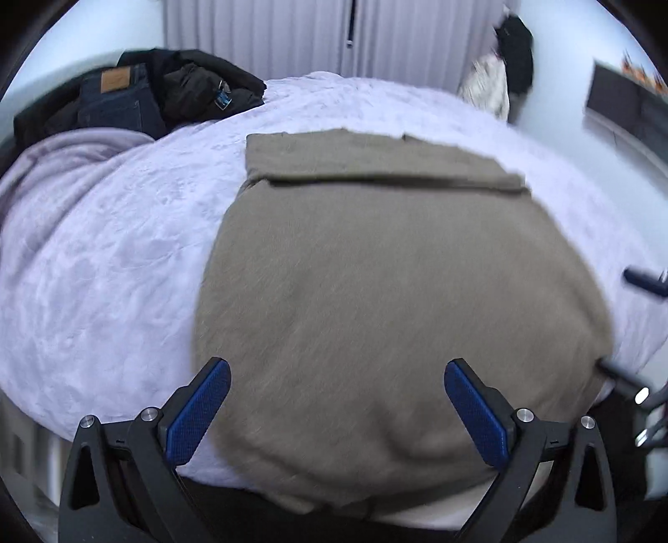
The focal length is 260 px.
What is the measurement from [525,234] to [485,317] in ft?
0.494

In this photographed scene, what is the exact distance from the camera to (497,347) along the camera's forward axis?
15.2 cm

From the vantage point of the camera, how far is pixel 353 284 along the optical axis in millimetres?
179

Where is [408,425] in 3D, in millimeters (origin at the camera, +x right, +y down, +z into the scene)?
(40, 77, 123)

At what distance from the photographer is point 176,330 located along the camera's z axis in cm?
14.9

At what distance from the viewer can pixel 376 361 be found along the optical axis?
146mm

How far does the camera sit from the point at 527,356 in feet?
0.482

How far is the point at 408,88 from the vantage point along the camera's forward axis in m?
0.905

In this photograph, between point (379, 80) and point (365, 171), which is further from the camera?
point (379, 80)

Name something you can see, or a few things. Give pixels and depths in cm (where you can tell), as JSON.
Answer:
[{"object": "garment", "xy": [375, 272], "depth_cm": 18.8}, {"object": "bed", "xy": [104, 259]}]

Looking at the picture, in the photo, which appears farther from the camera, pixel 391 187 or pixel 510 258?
pixel 391 187

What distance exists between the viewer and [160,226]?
21.8cm

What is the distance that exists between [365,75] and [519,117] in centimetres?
130.9

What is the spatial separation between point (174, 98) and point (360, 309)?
718mm

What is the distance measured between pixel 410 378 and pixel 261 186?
233 millimetres

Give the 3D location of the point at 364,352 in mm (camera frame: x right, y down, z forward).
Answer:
(17, 40, 149)

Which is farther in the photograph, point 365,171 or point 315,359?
point 365,171

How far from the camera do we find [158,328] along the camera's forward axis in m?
0.149
